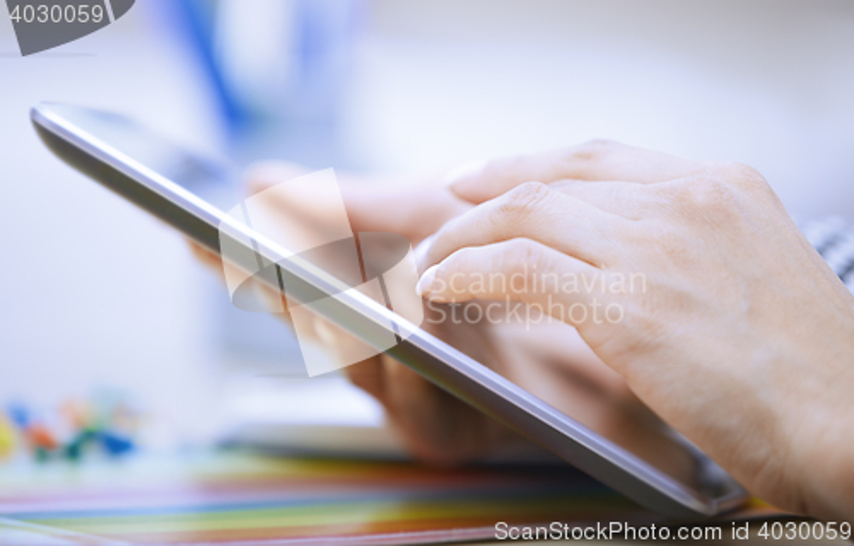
Operator: Depth reading at the digital tablet? (in millimeters) Just the number.
Robot: 178
Operator: which is deeper point (436, 434) or point (774, 376)
Robot: point (436, 434)
Operator: If I'm looking through this camera, how far away is point (480, 277)? (in millimeters) Just the number.
Robot: 196
Operator: In this picture, how far from the camera is point (134, 464)? (in millimeters) Just the number.
Robot: 207
Operator: Measure how far point (436, 434) and the digital tablet at pixel (436, 360) are from each other. (in millimeters) Just the number.
Robot: 50
